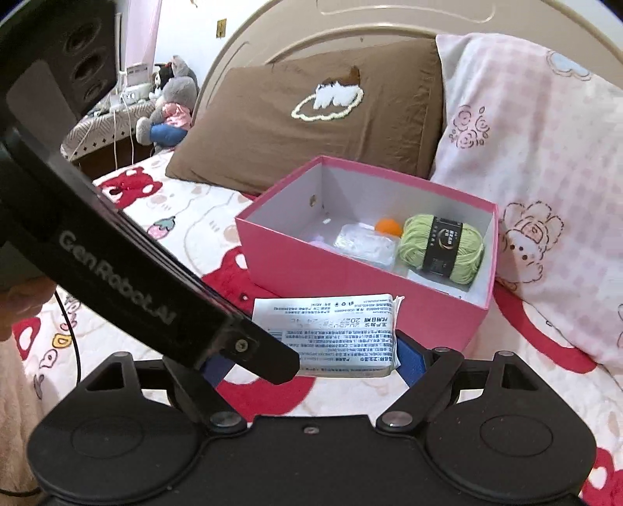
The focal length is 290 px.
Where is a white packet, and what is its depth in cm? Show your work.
Pixel: (338, 336)
Endpoints: (327, 297), (329, 376)
Apparent span = √((329 − 327)² + (376 − 297)²) = 79 px
Physical span ≈ 3.7 cm
Distance = focal length × physical span / apparent span = 290 × 3.7 / 79 = 13.6 cm
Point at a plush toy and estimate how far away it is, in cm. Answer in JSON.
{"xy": [167, 125], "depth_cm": 97.3}
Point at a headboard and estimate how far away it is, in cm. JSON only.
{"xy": [286, 28], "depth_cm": 55.0}
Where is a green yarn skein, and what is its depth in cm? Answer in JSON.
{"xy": [412, 248], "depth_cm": 36.1}
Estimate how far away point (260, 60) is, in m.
0.655
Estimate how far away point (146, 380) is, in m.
0.077
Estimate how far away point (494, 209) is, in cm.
32.6
